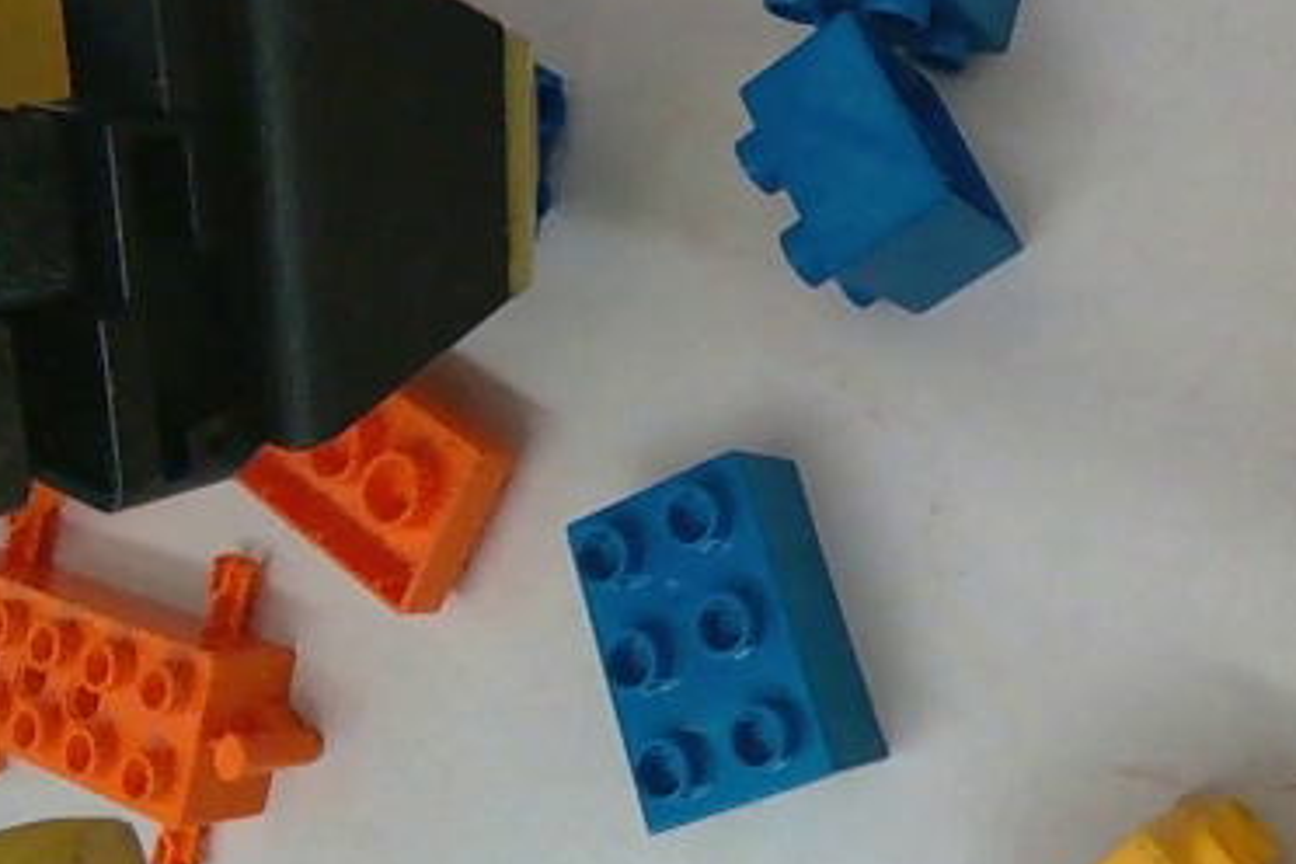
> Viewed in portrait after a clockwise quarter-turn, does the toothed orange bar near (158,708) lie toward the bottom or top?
Top.
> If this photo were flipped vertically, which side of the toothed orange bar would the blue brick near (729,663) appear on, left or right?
Right.
